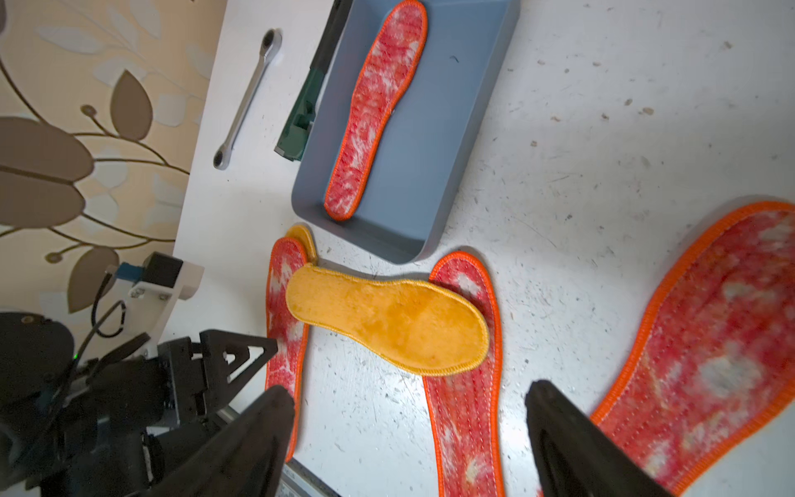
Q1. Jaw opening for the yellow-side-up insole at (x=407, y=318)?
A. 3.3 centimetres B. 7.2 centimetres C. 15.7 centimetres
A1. B

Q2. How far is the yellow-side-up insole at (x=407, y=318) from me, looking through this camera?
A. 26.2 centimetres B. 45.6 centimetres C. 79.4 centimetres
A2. A

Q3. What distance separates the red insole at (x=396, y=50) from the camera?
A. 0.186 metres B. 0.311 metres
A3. B

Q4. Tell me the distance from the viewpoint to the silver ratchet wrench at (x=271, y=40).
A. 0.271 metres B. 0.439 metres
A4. B

